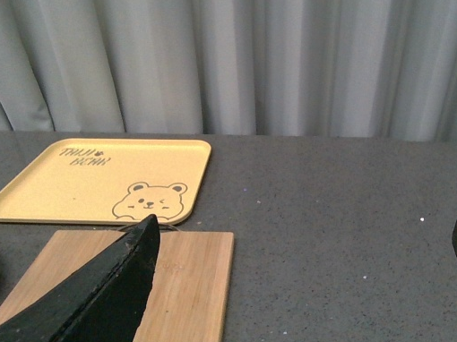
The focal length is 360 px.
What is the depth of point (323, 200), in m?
0.555
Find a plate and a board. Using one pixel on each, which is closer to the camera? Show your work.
Plate: at (84, 180), depth ≈ 60.0 cm
Board: at (182, 322), depth ≈ 36.2 cm
Comparison: 36.2 < 60.0
Answer: board
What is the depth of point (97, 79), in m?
0.676
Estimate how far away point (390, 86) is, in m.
0.709
